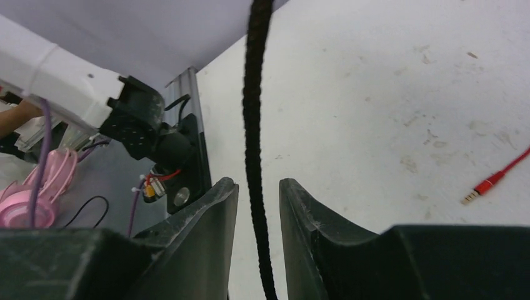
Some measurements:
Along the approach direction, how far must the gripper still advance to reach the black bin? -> I don't see the black bin anywhere in the frame.
How far away from the fingertips is the red jack plug? -> My estimate: 19.1 centimetres.
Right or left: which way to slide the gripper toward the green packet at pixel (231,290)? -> There isn't a green packet in this view.
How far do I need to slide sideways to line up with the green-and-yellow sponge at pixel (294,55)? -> There isn't a green-and-yellow sponge in this view.
